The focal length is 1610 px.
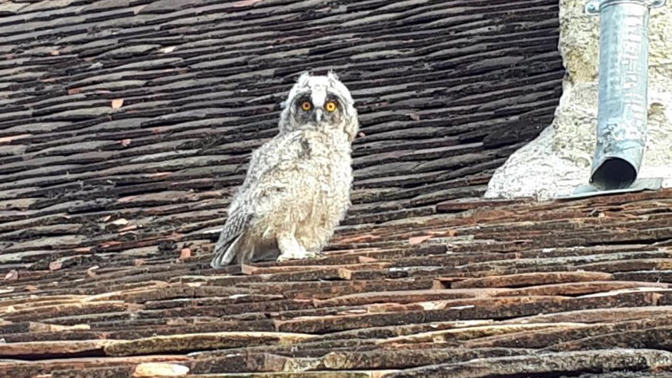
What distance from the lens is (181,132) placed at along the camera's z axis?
775 cm

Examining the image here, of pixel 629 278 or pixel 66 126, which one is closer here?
pixel 629 278

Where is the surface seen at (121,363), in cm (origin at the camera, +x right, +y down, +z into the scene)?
(-49, 40, 369)

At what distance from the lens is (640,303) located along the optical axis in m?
3.67

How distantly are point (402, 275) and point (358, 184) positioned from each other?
7.39 feet

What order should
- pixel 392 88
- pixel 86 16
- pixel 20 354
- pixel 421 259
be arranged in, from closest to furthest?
pixel 20 354, pixel 421 259, pixel 392 88, pixel 86 16

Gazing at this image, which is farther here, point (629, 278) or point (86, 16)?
point (86, 16)

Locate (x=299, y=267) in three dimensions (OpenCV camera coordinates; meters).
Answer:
(-0.12, 0.25, 5.20)

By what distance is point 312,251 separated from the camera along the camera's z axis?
6.03m

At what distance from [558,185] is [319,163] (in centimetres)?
93

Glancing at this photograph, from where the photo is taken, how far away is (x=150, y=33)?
8.84 m

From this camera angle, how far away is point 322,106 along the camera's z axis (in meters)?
6.33

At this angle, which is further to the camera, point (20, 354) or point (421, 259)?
point (421, 259)

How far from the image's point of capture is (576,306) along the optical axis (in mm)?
3768

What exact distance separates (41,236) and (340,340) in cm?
363

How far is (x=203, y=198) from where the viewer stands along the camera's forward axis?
7107 millimetres

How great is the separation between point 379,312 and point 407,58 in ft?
13.0

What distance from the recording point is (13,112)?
27.7ft

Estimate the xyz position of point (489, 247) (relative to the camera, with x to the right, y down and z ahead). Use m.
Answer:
(0.47, 0.18, 4.97)

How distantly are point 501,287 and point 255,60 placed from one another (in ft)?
13.8

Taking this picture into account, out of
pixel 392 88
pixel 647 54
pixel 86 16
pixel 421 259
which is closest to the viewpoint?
pixel 421 259

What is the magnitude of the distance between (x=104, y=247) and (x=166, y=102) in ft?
4.87

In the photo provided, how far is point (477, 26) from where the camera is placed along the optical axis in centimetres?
796
